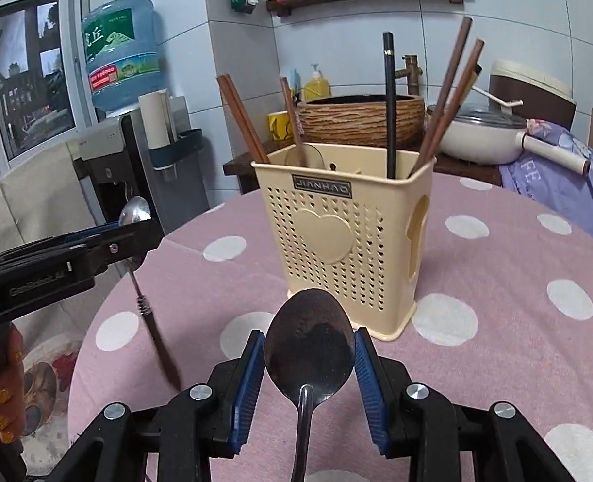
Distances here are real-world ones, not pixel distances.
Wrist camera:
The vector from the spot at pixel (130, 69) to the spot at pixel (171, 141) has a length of 0.300 m.
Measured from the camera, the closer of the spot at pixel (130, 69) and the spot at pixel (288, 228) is the spot at pixel (288, 228).
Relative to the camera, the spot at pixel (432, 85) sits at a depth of 0.913 m.
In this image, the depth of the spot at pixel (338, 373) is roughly 0.107 m.
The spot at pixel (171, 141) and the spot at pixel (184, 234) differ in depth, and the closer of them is the spot at pixel (184, 234).
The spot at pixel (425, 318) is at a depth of 0.269 m.
